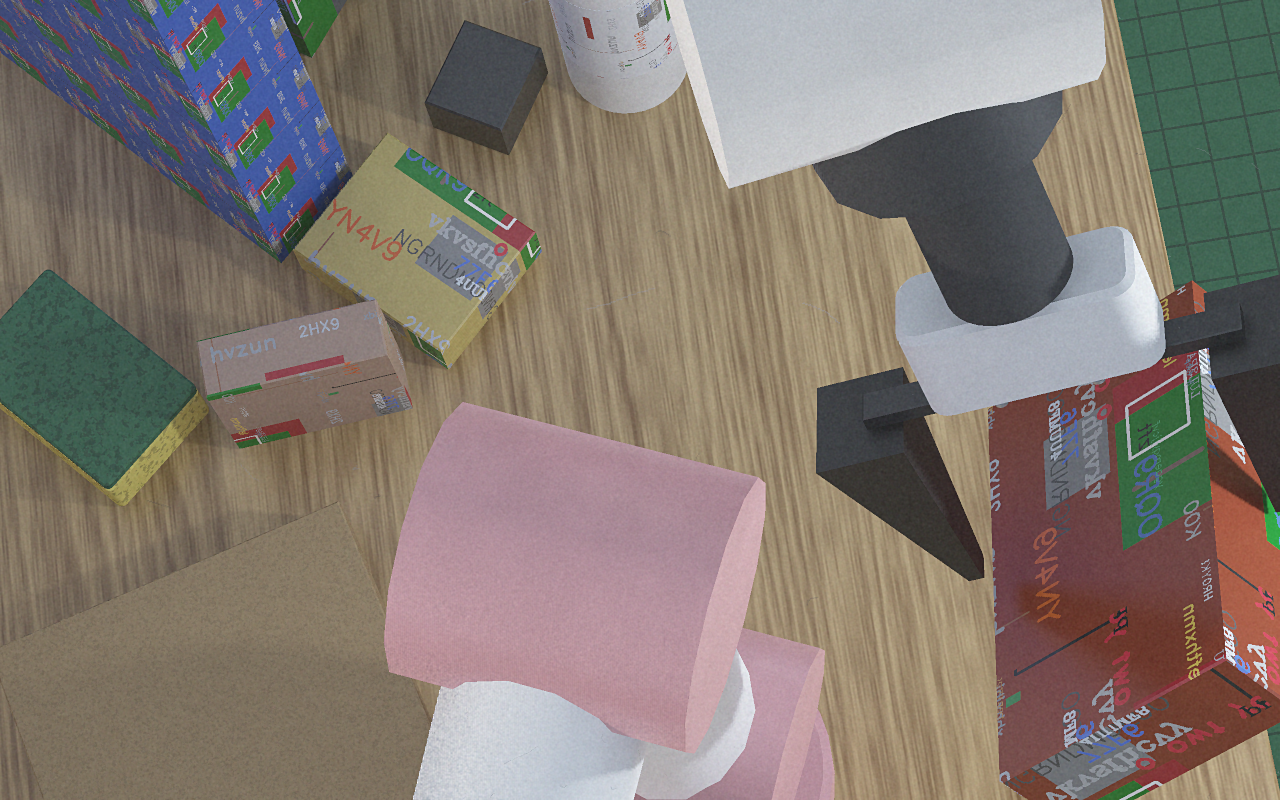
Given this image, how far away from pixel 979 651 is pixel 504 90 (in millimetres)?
347

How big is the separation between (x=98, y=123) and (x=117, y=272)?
0.250ft

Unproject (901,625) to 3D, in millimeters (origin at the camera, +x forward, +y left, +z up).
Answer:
(1546, -118, -102)

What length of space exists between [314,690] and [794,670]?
0.255 metres

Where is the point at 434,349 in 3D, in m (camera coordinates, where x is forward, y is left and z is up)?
(1.586, 0.096, 0.023)

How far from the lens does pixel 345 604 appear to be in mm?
1541

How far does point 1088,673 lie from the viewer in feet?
3.866

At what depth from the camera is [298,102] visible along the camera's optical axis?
1.536 meters

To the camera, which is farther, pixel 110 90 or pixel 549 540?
pixel 110 90

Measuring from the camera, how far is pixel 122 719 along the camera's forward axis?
1.533 metres

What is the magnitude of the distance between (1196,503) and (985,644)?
36.7 cm

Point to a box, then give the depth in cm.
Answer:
(418, 249), 159.9 cm

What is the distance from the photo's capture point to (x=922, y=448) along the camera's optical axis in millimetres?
1192

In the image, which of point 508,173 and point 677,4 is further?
point 508,173

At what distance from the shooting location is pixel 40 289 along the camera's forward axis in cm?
160.1

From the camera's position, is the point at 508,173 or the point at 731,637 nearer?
the point at 731,637

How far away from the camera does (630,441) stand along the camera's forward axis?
5.204 ft

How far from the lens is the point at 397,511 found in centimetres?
158.5
